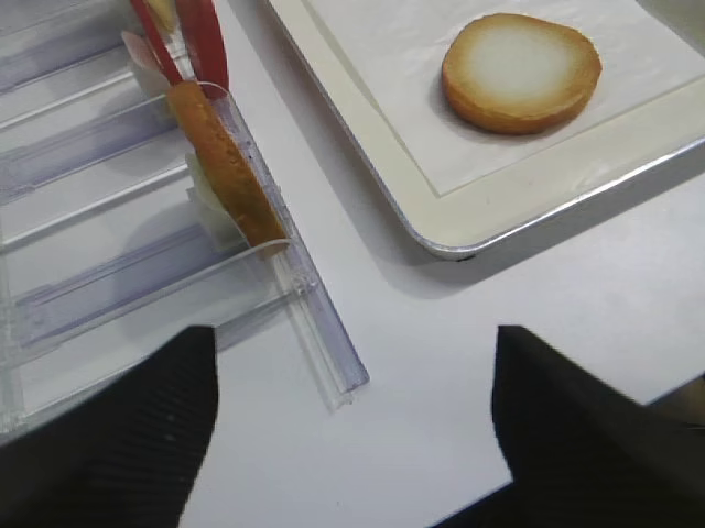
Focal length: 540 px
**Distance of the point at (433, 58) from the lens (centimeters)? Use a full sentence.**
From where the picture was taken, the point at (433, 58) is about 38.4 cm away.

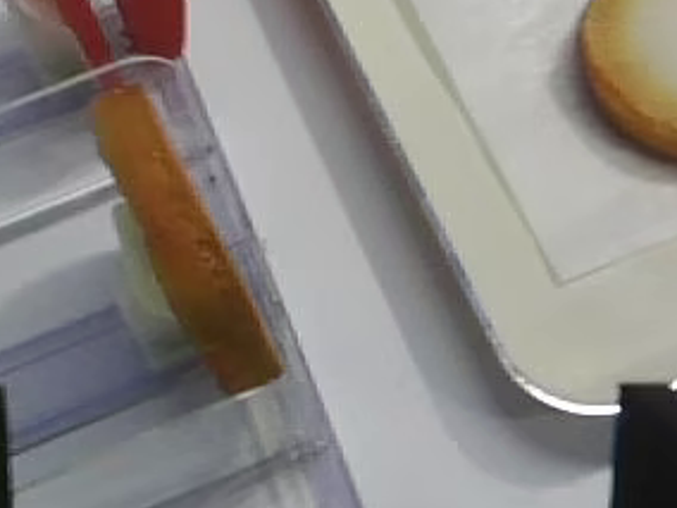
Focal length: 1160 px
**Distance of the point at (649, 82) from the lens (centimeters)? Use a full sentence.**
From where the picture was taken, the point at (649, 82) is about 39.4 cm away.

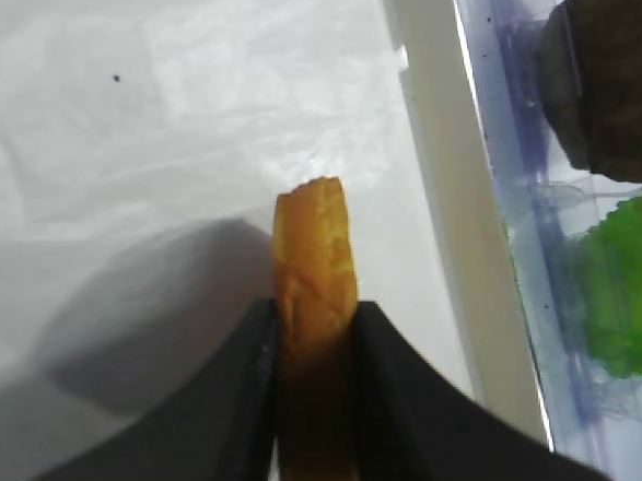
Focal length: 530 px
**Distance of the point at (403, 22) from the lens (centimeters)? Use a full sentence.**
From where the picture was taken, the point at (403, 22) is about 21.3 cm away.

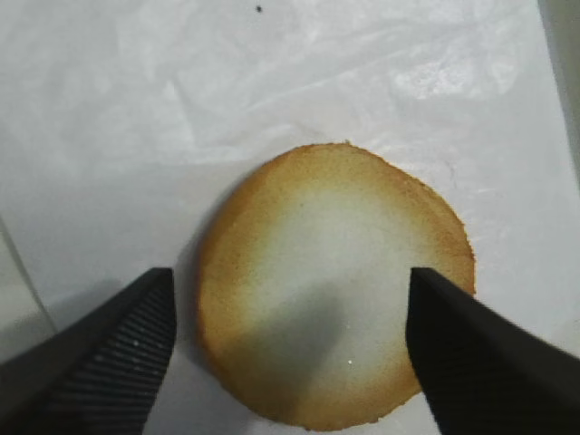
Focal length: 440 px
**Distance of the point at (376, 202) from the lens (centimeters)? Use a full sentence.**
From where the picture was taken, the point at (376, 202) is about 15.0 cm away.

